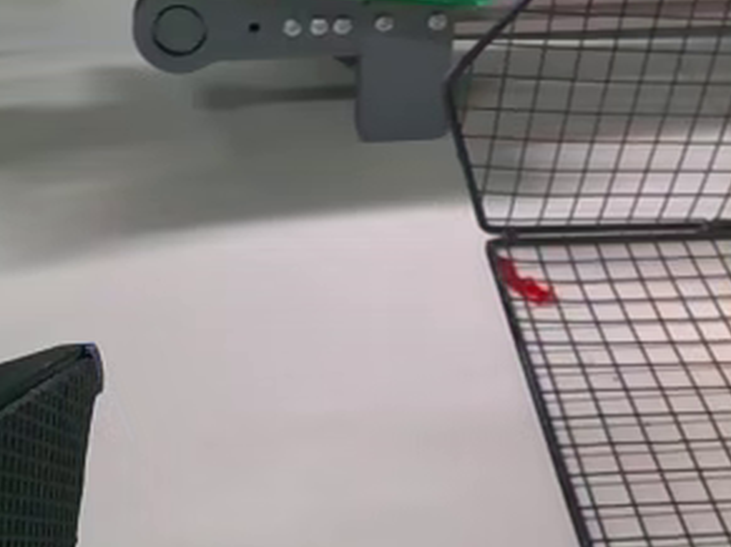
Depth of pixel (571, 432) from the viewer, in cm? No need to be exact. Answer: I'd say 33 cm.
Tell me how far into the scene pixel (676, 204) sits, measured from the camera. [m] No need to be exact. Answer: Looks like 0.44 m.
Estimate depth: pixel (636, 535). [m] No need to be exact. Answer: Maybe 0.29 m.
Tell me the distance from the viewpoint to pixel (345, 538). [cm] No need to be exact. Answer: Maybe 29 cm.
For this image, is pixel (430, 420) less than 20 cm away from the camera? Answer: no
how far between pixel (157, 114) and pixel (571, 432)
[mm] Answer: It's about 270 mm.
